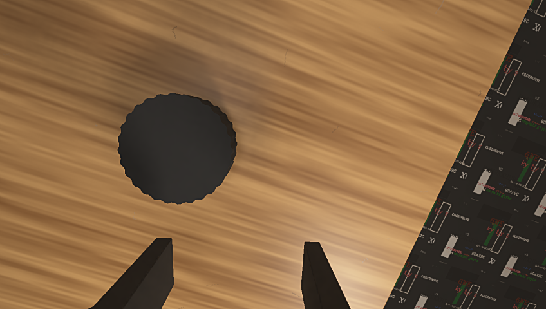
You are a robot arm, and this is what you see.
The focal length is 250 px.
[request] what depth is pixel (317, 15) at
Report lengths in centimeters. Just the number.
[reply] 14.4
[request] How much larger is the depth of pixel (252, 234) than that of the cap at (177, 147)? Report lengths in centimeters. Just the number.
[reply] 3.9
[request] What depth would a depth sensor at the camera report for pixel (450, 137)? Report lengths in centimeters. Just the number.
[reply] 15.9
[request] How much distance separates the camera from pixel (194, 237)? Report lengths in centimeters. Just the number.
[reply] 16.3
[request] How far is pixel (251, 148) from where the picture was taken? Report lengths in centimeters. Just the number.
[reply] 15.5
[request] I'd like the distance from the camera to pixel (312, 50). Report lengths in centimeters. Just the number.
[reply] 14.7
[request] Work out how far pixel (380, 93) is from the camera's viewpoint. Report lengths in centimeters. Just the number.
[reply] 15.3
